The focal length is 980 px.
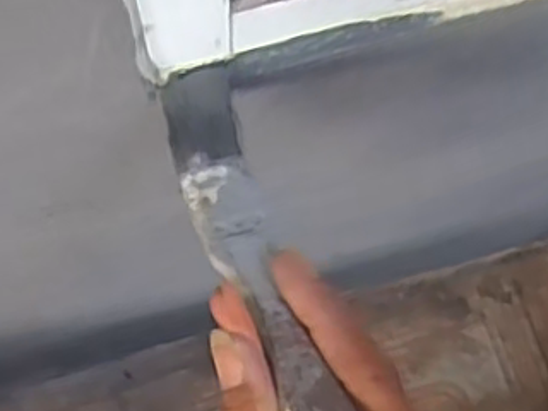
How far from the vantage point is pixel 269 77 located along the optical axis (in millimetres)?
376

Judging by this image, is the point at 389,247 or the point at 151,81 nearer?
the point at 151,81

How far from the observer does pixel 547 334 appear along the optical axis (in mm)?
954

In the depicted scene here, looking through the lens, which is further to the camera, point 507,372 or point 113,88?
point 507,372

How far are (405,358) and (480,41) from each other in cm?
59.3

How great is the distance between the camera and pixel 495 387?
3.070 ft

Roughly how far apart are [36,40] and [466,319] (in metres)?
0.723

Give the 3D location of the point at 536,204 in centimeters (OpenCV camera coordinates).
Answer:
(20.7, 0.0, 77.4)

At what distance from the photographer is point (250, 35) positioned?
1.165ft

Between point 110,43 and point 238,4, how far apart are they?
49 millimetres

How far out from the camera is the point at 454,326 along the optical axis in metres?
0.952

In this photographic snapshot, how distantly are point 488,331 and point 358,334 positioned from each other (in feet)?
2.259

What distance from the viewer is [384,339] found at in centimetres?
95.4

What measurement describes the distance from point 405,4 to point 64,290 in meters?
0.288

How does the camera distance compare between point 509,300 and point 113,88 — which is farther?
point 509,300

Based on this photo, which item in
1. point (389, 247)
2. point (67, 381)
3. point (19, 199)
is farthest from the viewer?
point (67, 381)

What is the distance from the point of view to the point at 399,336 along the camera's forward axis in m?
0.954

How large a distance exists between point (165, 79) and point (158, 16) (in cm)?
4.2

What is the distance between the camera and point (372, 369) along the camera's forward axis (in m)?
0.289

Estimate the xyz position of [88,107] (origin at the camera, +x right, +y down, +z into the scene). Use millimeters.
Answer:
(-66, -35, 351)

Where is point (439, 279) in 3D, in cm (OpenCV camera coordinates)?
(16.5, 7.5, 97.6)

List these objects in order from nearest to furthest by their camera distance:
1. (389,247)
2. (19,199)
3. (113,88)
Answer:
(113,88) < (19,199) < (389,247)

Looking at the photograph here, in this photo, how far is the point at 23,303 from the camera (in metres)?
0.558
